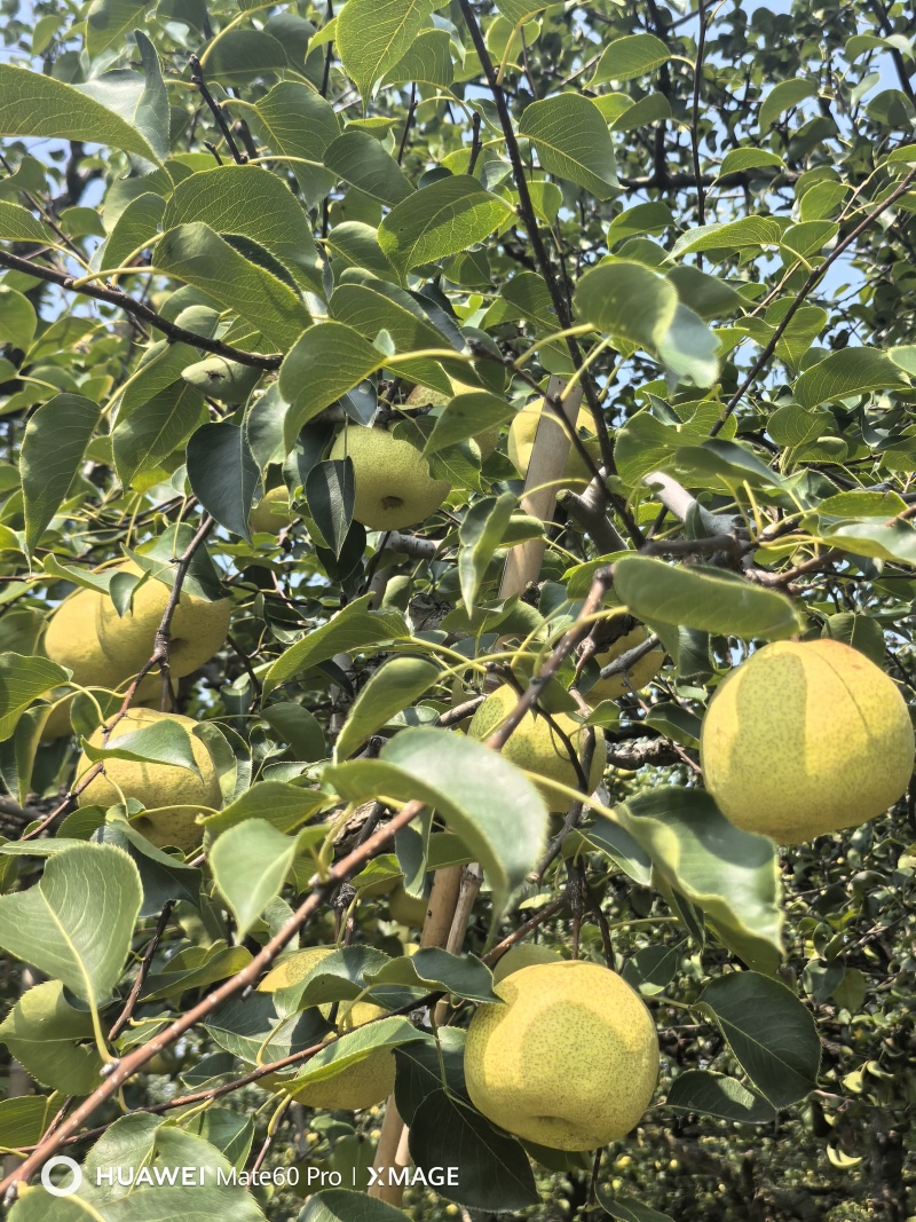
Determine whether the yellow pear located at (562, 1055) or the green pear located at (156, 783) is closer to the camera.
The yellow pear
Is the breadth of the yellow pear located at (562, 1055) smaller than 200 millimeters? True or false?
True
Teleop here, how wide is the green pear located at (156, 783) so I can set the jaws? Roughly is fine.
81 millimeters
